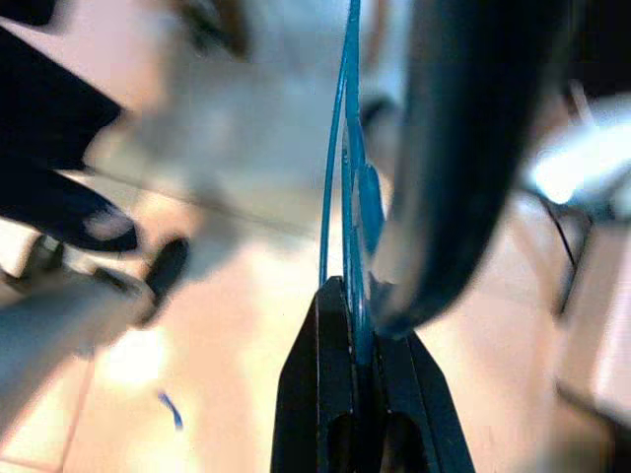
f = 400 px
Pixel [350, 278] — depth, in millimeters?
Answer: About 83 mm.
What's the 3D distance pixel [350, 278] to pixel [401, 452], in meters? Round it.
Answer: About 0.03 m.
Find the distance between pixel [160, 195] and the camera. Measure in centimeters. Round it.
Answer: About 72 cm.
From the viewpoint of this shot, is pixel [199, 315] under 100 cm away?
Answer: Yes.
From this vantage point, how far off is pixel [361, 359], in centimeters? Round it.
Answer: About 7 cm.
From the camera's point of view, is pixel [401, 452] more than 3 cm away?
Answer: Yes.
